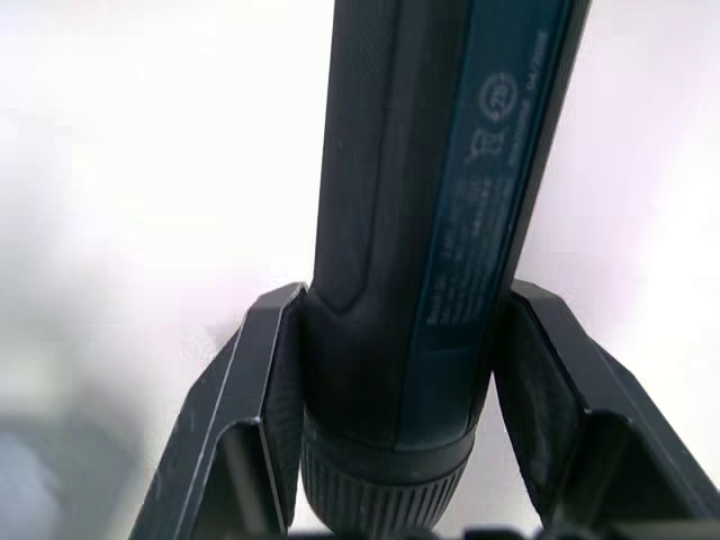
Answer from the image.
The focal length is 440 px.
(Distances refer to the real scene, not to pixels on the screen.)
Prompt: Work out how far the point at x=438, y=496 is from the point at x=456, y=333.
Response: Approximately 3.7 cm

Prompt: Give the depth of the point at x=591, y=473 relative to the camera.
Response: Approximately 6.1 cm

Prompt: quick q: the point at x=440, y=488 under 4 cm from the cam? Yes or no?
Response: No

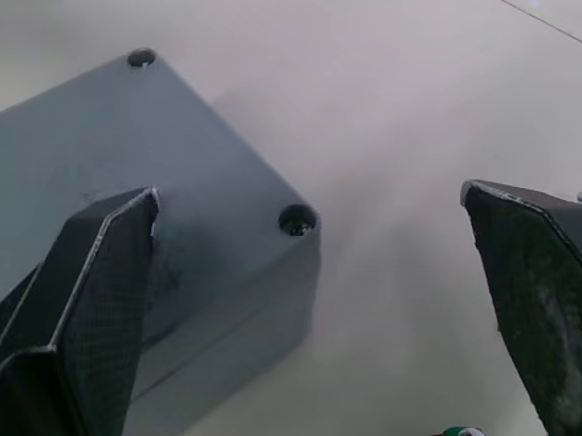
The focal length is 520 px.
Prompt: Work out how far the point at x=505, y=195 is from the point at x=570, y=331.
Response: Approximately 2.4 cm

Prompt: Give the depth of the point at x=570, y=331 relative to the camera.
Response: Approximately 7.1 cm

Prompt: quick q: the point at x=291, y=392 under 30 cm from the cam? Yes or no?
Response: Yes

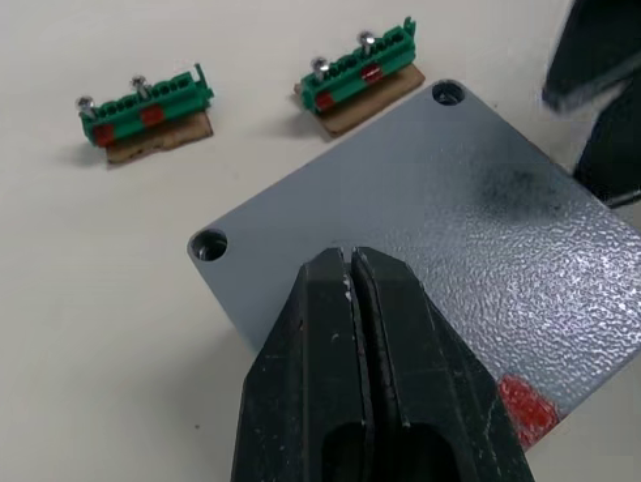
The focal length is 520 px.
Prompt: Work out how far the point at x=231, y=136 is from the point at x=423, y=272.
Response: Approximately 10.4 cm

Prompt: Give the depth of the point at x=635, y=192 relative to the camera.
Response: Approximately 11.3 cm

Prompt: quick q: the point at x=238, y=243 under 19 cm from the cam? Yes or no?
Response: Yes

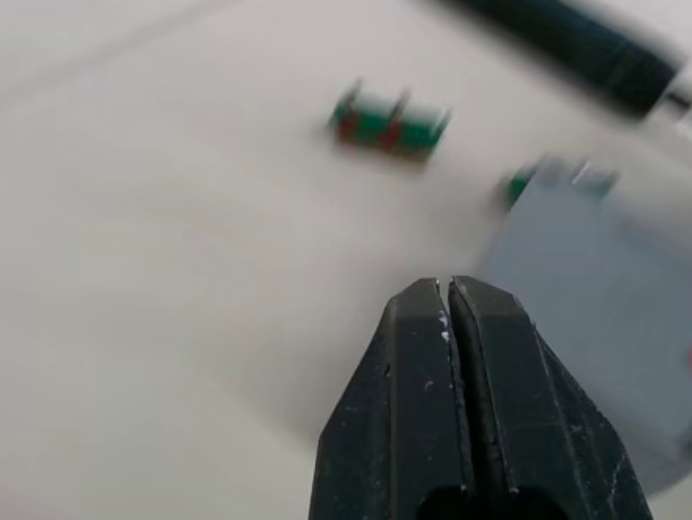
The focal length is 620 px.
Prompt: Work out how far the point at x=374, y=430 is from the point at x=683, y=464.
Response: Approximately 12.2 cm

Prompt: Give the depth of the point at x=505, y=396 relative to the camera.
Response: Approximately 6.3 cm

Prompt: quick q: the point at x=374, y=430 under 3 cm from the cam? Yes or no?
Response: No

